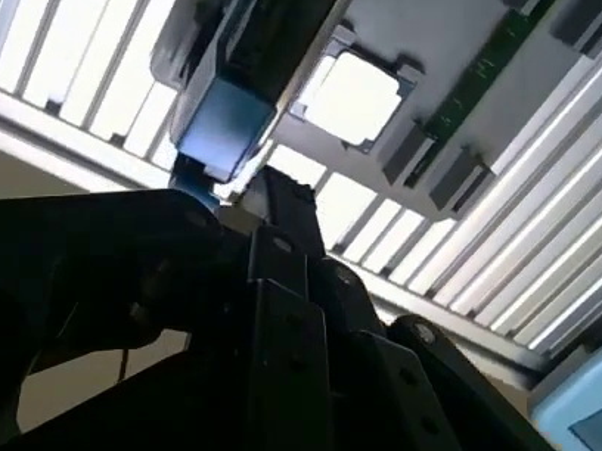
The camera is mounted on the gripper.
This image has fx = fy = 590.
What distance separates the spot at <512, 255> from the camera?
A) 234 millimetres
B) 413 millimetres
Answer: B
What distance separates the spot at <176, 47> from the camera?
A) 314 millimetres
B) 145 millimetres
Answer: A
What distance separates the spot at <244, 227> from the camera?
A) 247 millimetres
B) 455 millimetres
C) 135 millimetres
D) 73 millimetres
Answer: C
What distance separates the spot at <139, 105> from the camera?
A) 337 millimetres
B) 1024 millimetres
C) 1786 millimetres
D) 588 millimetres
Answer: A
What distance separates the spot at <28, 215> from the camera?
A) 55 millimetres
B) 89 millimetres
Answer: B
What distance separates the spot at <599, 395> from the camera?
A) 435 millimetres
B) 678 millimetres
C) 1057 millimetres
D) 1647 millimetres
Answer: A
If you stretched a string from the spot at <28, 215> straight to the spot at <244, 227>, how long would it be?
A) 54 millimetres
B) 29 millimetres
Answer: A
